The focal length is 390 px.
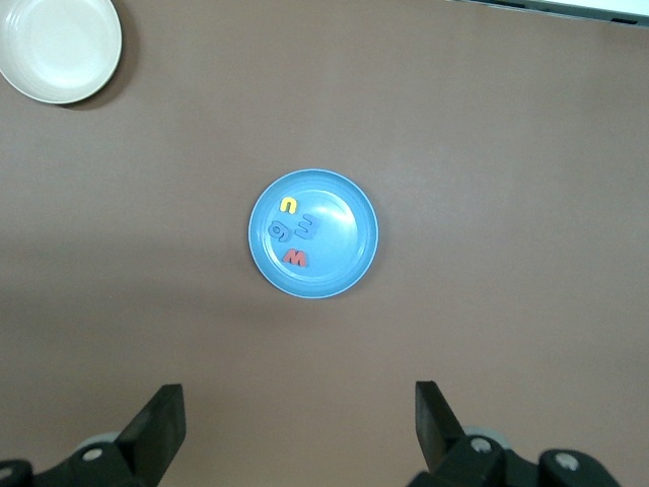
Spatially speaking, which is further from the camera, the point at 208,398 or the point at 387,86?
the point at 208,398

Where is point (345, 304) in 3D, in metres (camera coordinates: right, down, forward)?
(0.030, 0.095, 0.628)

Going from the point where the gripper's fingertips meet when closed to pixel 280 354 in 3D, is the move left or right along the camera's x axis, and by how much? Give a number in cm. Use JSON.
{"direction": "left", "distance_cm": 6.4}

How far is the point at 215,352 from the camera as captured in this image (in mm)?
638

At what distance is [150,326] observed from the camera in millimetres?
636

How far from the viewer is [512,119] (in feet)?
1.981

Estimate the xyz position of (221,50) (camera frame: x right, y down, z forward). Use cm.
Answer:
(-16.3, -30.2, 60.4)

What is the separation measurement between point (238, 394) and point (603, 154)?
693 millimetres

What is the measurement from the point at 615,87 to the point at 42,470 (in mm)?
1115

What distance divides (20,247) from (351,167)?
0.550m

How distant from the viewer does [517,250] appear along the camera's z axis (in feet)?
2.025

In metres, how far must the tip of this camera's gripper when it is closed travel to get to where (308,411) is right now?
0.524

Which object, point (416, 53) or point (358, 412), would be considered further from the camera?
point (358, 412)

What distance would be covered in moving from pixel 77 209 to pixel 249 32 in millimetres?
391

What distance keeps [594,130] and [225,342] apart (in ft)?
2.200

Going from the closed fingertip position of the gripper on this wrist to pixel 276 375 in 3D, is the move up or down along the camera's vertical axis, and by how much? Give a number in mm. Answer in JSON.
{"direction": "down", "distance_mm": 153}

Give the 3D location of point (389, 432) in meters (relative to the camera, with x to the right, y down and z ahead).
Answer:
(0.104, 0.308, 0.642)

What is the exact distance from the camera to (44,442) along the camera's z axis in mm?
652

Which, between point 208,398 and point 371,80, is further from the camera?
point 208,398

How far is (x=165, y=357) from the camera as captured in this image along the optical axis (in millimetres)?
640

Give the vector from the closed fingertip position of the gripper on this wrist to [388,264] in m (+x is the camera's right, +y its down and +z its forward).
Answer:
(0.109, -0.029, 0.459)

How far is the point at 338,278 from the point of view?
615 millimetres

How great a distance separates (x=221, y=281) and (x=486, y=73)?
52.6cm

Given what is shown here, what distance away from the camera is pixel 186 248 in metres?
0.626

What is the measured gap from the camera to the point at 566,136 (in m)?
0.604
